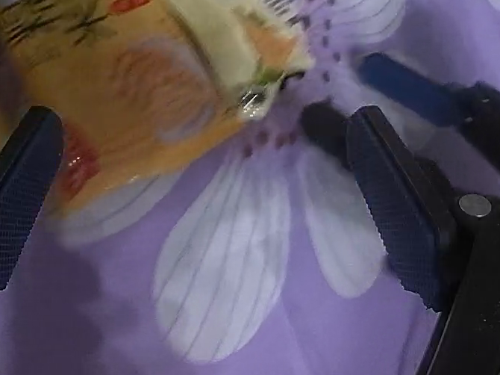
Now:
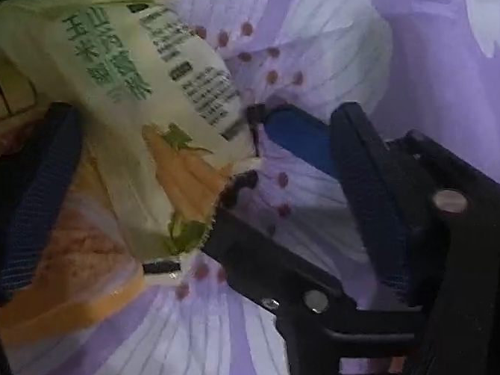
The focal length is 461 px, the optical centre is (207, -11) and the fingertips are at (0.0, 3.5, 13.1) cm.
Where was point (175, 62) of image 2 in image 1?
out of view
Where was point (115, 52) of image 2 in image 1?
out of view
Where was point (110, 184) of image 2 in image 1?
[206, 45]
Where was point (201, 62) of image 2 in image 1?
out of view
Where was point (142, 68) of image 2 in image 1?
out of view
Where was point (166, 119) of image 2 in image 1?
[248, 6]
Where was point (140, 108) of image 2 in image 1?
out of view
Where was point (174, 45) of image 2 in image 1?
out of view
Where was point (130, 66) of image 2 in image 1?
out of view
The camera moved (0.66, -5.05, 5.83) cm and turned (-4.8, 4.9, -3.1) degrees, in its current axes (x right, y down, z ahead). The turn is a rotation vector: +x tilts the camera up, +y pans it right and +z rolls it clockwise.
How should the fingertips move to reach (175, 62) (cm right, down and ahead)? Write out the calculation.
In image 1: out of view, so can't triangulate
Estimated depth ≈ 13.9 cm
Right of the camera = (x − centre x) × depth ÷ focal length = (175 − 207) × 13.9 ÷ 461 = -1.0 cm
Down from the camera = (y − centre y) × depth ÷ focal length = (62 − (-11)) × 13.9 ÷ 461 = 2.2 cm
From the fingertips = (right, down, depth) − fingertips = (-1.0, 2.2, 13.9) − (0.0, 3.5, 13.1) = (-1.0, -1.3, 0.8) cm
Would the fingertips close on that exact spot? maybe
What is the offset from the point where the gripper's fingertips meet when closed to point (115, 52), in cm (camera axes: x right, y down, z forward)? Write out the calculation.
In image 1: out of view, so can't triangulate
Estimated depth ≈ 12.7 cm
Right of the camera = (x − centre x) × depth ÷ focal length = (115 − 207) × 12.7 ÷ 461 = -2.5 cm
Down from the camera = (y − centre y) × depth ÷ focal length = (52 − (-11)) × 12.7 ÷ 461 = 1.7 cm
From the fingertips = (right, down, depth) − fingertips = (-2.5, 1.7, 12.7) − (0.0, 3.5, 13.1) = (-2.5, -1.8, -0.4) cm
Would the fingertips close on that exact spot? maybe
